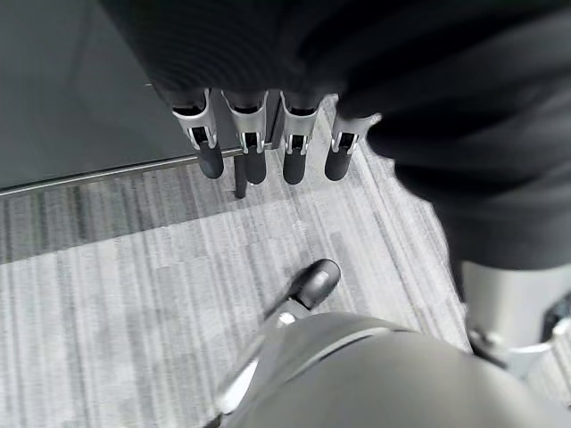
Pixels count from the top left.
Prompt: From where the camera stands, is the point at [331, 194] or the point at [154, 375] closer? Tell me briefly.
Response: The point at [154, 375] is closest.

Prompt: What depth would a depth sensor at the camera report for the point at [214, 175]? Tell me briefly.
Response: Approximately 17.4 centimetres.

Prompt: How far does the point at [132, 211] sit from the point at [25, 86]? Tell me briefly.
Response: Just about 42.1 centimetres.

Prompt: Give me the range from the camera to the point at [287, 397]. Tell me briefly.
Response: Somewhere near 17.8 centimetres.

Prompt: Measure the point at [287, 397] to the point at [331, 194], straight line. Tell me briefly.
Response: Just about 58.8 centimetres.

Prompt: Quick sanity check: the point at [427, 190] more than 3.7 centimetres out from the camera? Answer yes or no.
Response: Yes

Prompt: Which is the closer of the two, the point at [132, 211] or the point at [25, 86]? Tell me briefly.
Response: Closer: the point at [25, 86]

